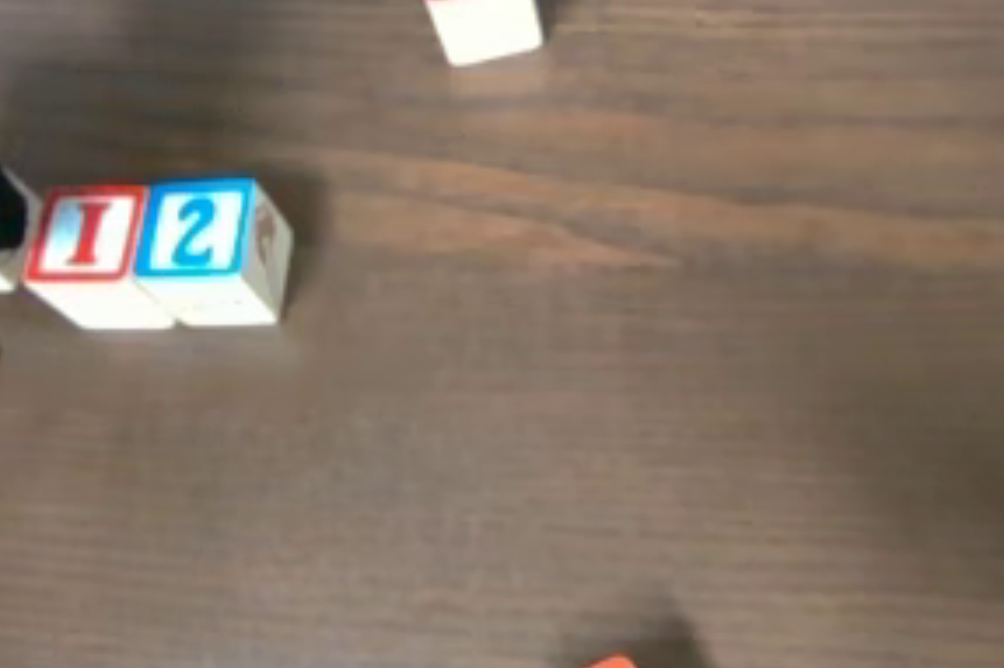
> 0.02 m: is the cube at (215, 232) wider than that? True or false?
True.
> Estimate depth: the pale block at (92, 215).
Around 30.4 cm.
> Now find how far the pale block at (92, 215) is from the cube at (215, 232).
Around 3.6 cm.
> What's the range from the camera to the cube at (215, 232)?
Around 29.8 cm.
